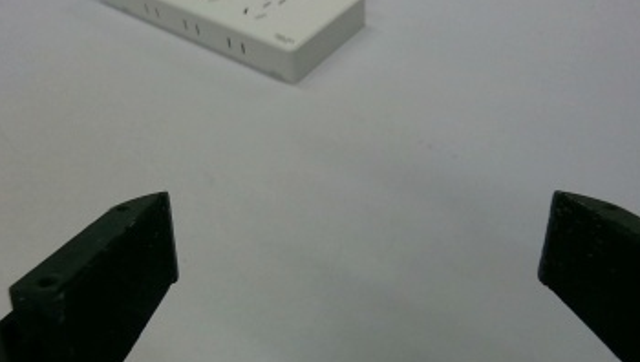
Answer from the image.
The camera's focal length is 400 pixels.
> how far is point column 317, row 0 from the strip at column 236, row 6 in real life
1. 2.6 cm 2. 5.5 cm 3. 1.2 cm
2
> Give me the range from the camera to the strip at column 236, row 6.
1. 27.1 cm 2. 39.7 cm
1
> Find out if point column 238, row 77 is farther than 50 cm from the camera
1. No 2. Yes
1
> More than 10 cm between the camera and point column 470, row 315?
1. No 2. Yes
2
> Point column 227, row 95 — depth?
1. 11.5 cm 2. 54.8 cm 3. 5.2 cm 4. 25.1 cm
4
> What is the distance between the camera and point column 481, row 276?
1. 17.0 cm 2. 35.8 cm
1
